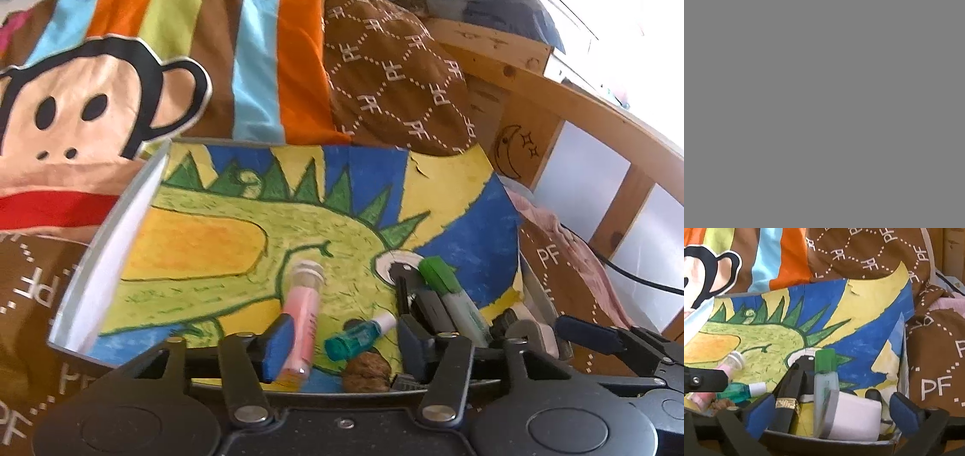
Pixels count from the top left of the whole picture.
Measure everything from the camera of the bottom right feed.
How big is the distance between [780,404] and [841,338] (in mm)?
135

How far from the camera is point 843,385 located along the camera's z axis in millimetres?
250

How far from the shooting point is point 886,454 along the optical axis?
14.2 cm

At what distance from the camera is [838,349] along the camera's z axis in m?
0.303

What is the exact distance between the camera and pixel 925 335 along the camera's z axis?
0.294 metres

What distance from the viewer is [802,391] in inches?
9.73

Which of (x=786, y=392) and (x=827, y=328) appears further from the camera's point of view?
(x=827, y=328)

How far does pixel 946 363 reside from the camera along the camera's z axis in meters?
0.240

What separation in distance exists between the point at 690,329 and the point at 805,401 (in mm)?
332

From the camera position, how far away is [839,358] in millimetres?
290

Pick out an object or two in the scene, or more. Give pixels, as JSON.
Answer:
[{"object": "gold band", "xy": [787, 403]}]

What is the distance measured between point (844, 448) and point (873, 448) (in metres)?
0.020

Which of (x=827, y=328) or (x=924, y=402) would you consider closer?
(x=924, y=402)

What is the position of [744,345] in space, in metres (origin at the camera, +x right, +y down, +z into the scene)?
(-0.129, 0.005, 0.367)

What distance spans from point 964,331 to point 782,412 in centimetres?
25.3

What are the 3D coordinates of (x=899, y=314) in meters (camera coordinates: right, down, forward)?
(0.110, -0.042, 0.336)

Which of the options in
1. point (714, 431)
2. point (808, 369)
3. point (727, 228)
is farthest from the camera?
point (727, 228)

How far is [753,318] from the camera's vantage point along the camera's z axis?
42.6cm
